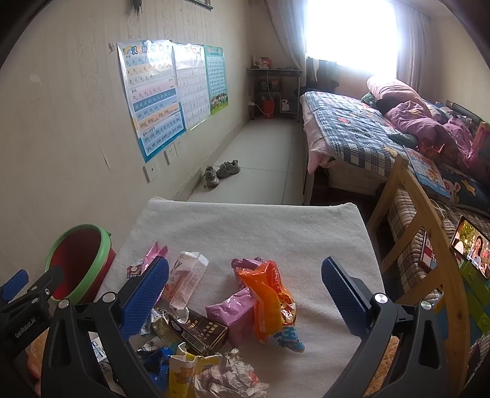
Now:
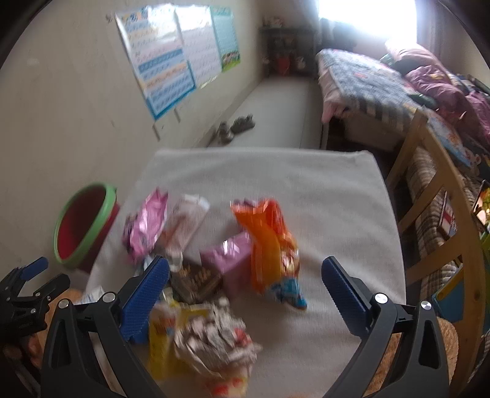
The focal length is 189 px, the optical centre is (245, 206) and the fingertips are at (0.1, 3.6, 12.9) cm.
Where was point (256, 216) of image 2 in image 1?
[257, 276]
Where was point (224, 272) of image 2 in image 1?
[230, 324]
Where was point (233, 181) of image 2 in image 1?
[229, 237]
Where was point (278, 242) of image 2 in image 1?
[278, 298]
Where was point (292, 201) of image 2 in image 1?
[285, 257]
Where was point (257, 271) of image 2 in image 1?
[260, 323]
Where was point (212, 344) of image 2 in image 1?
[233, 387]
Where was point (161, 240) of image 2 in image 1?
[165, 294]
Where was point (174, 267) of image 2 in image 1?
[181, 320]
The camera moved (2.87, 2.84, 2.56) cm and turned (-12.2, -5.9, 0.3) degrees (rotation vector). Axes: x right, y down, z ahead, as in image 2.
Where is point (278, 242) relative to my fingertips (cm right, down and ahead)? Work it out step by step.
Same point in image 1: (278, 298)
Lens distortion: too large to triangulate
Estimated depth ≈ 19.8 cm
Right of the camera = (x - centre x) · depth / focal length = (278 - 245) · 19.8 / 189 = 3.5 cm
Down from the camera = (y - centre y) · depth / focal length = (242 - 206) · 19.8 / 189 = 3.8 cm
From the fingertips = (right, down, depth) - fingertips = (3.5, 3.8, 19.8) - (0.1, 3.6, 12.9) = (3.4, 0.2, 6.9) cm
If I closed now, would that point be between the fingertips? no
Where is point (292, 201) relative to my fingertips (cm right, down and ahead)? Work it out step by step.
Same point in image 1: (285, 257)
Lens distortion: too large to triangulate
Estimated depth ≈ 30.0 cm
Right of the camera ≈ 7.7 cm
Down from the camera ≈ -0.9 cm
From the fingertips = (right, down, depth) - fingertips = (7.7, -0.9, 30.0) - (0.1, 3.6, 12.9) = (7.6, -4.5, 17.1) cm
If I closed now, would that point be between the fingertips? no
